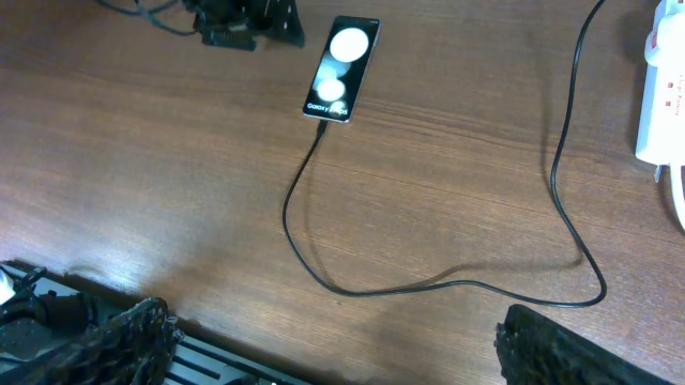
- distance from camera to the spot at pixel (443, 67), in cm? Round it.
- Approx. 47 cm.
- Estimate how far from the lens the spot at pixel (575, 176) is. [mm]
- Approx. 396 mm.
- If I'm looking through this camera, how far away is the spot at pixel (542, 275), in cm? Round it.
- Approx. 38 cm.
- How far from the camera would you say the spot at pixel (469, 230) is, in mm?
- Approx. 406 mm.
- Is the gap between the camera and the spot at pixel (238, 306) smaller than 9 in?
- No.
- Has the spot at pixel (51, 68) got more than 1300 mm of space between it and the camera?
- No.
